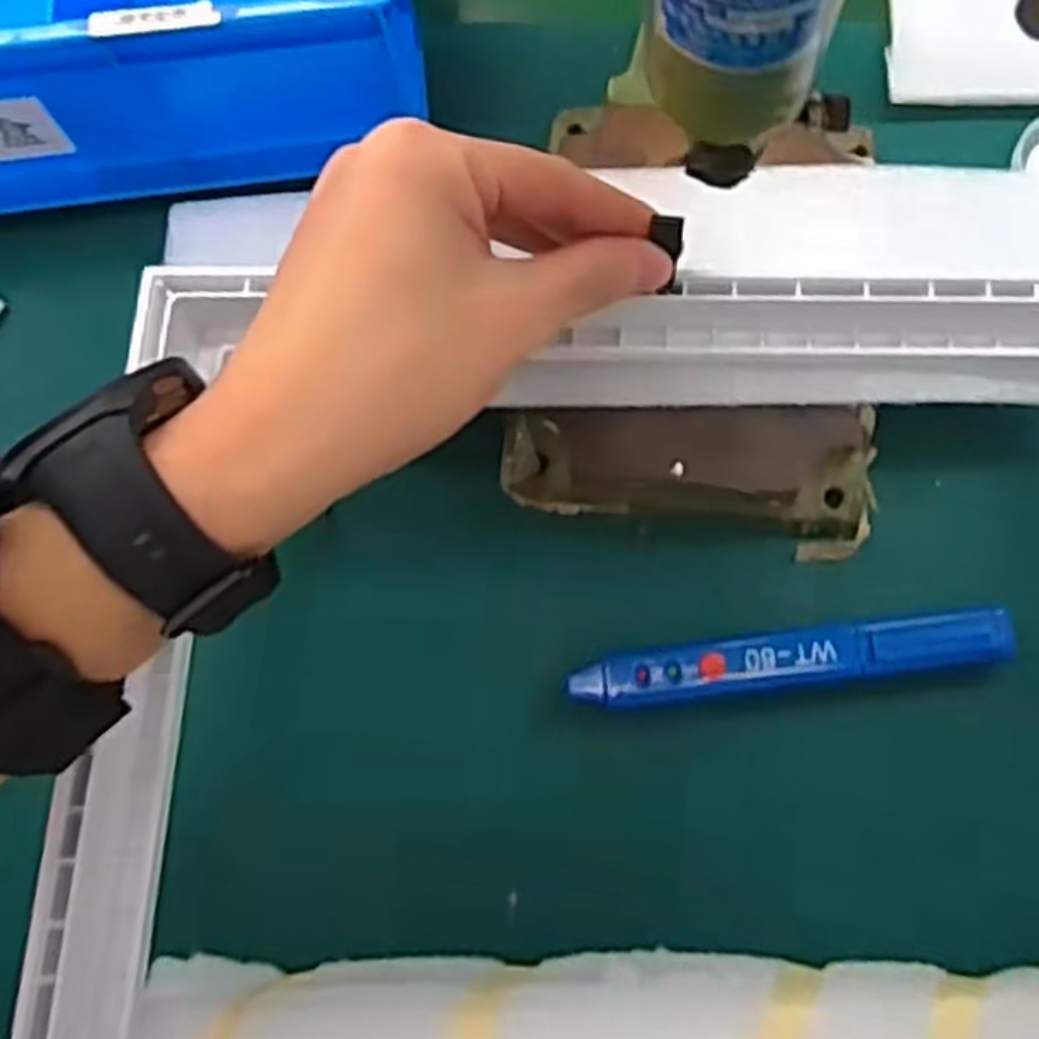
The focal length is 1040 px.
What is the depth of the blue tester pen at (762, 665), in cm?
34.2
